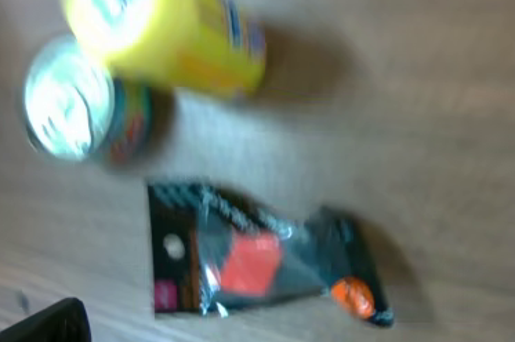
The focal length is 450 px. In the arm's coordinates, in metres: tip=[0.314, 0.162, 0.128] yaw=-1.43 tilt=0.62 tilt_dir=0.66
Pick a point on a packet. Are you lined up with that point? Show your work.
Packet: at (240, 259)
Going straight down, the gripper lands at: (398, 252)
Error right in the image ≈ -0.073 m
Error up in the image ≈ -0.004 m
Image right, in the arm's axes = (cos(yaw), sin(yaw)) = (cos(-1.43), sin(-1.43)) = (0.140, -0.990)
Image up, in the arm's axes = (-sin(yaw), cos(yaw)) = (0.990, 0.140)
Move = error right × image right + error up × image up = -0.073 × (0.140, -0.990) + (-0.004) × (0.990, 0.140) = (-0.014, 0.072) m
New position = tip + move = (0.314, 0.162) + (-0.014, 0.072) = (0.300, 0.234) m
Distance to move = √((-0.014)² + 0.072²) = 0.073 m
Lined up (within 0.02 m)? 0.073 ≥ 0.02, so no
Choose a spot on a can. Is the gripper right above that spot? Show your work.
Can: at (153, 21)
Going straight down, the gripper lands at: (398, 252)
Error right in the image ≈ -0.079 m
Error up in the image ≈ 0.094 m
Image right, in the arm's axes = (cos(yaw), sin(yaw)) = (cos(-1.43), sin(-1.43)) = (0.140, -0.990)
Image up, in the arm's axes = (-sin(yaw), cos(yaw)) = (0.990, 0.140)
Move = error right × image right + error up × image up = -0.079 × (0.140, -0.990) + 0.094 × (0.990, 0.140) = (0.082, 0.091) m
New position = tip + move = (0.314, 0.162) + (0.082, 0.091) = (0.396, 0.253) m
Distance to move = √(0.082² + 0.091²) = 0.122 m
Lined up (within 0.02 m)? 0.122 ≥ 0.02, so no
